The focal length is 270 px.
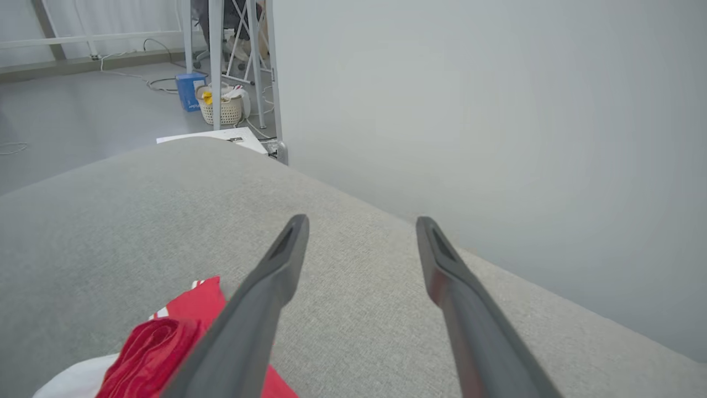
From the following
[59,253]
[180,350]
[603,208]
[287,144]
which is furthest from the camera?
[287,144]

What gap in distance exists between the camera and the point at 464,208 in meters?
0.49

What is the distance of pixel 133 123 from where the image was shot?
4.420 feet

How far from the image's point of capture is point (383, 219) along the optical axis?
387 millimetres

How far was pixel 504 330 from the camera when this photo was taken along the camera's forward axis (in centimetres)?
6.3

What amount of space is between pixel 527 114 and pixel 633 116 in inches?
4.57

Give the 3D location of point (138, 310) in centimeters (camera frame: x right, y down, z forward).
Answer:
(-20.0, 10.6, 24.7)

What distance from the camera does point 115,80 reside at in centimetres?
190.1

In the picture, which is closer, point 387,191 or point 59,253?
point 59,253

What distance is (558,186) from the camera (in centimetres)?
39.4

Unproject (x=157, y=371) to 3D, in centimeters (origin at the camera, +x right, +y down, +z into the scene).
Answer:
(-13.1, 11.7, 17.6)

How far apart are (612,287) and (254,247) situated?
0.53m

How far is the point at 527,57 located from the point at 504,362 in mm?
417

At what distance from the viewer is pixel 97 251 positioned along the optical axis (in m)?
0.30

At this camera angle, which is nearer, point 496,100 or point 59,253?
point 59,253

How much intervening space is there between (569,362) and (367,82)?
0.48 metres

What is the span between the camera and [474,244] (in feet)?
1.67

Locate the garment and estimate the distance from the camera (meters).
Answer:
[165, 342], 0.183 meters
